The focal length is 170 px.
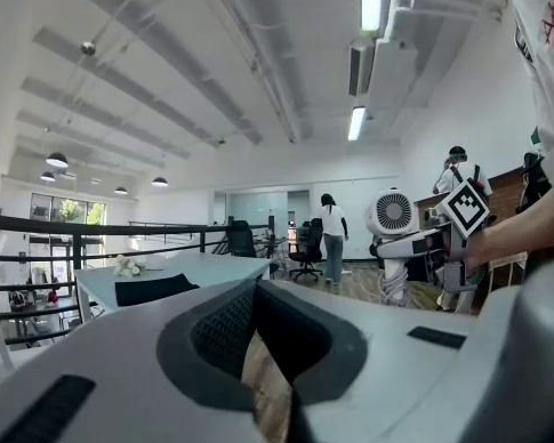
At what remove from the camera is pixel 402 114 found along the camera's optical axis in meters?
3.002

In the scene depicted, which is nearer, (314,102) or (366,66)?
(366,66)

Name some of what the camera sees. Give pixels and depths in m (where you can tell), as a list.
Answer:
- bag [157,288]
- dryer [394,214]: 0.248 m

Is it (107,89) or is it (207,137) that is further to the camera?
(207,137)

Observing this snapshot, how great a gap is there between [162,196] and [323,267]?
20.634ft

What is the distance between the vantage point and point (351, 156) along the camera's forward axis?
177.17 inches

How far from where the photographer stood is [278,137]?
4887 millimetres

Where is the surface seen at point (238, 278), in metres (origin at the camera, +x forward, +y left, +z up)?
(0.975, 0.218, -0.332)

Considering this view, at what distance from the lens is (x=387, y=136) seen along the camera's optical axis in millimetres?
4056

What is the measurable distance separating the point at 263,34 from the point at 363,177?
405.6 centimetres

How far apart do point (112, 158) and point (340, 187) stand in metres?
7.945

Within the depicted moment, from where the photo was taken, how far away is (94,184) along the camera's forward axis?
4187 mm

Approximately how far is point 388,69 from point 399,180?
2.986m

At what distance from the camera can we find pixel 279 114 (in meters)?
3.370

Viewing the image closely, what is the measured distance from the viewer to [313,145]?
187.95 inches

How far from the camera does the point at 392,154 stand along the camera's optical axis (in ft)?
13.748

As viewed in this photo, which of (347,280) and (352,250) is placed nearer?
(347,280)

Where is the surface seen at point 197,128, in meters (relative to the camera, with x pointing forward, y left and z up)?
(4.218, 2.312, 2.702)
